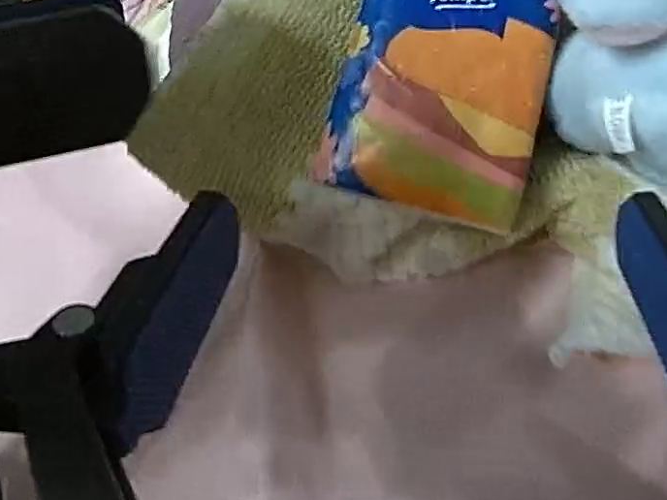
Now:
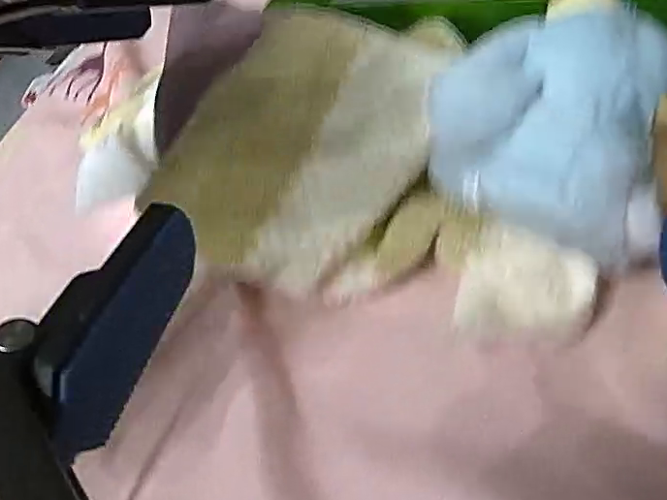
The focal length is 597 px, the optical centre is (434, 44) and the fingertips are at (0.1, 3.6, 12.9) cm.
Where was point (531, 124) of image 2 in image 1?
out of view
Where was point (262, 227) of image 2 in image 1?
[299, 173]
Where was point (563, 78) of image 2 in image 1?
out of view
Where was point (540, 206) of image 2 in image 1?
out of view
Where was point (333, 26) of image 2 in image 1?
out of view
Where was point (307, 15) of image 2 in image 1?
out of view
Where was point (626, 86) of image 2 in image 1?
out of view
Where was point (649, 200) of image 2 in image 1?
out of view
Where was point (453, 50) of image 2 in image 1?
out of view
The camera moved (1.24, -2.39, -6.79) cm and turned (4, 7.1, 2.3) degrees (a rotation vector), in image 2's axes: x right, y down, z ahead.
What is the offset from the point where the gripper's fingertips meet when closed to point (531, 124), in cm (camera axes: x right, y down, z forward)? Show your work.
In image 1: out of view, so can't triangulate
Estimated depth ≈ 18.2 cm
Right of the camera = (x − centre x) × depth ÷ focal length = (531 − 434) × 18.2 ÷ 597 = 3.0 cm
Down from the camera = (y − centre y) × depth ÷ focal length = (124 − 44) × 18.2 ÷ 597 = 2.4 cm
Offset = (right, down, depth) − fingertips = (3.0, 2.4, 18.2) − (0.1, 3.6, 12.9) = (2.9, -1.2, 5.3) cm
Between the fingers? no
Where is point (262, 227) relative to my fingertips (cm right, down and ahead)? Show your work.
In image 1: (299, 173)
Lens distortion: too large to triangulate
Estimated depth ≈ 22.3 cm
Right of the camera ≈ -6.9 cm
Down from the camera ≈ 7.3 cm
Offset = (right, down, depth) − fingertips = (-6.9, 7.3, 22.3) − (0.1, 3.6, 12.9) = (-7.0, 3.7, 9.4) cm
Between the fingers? no
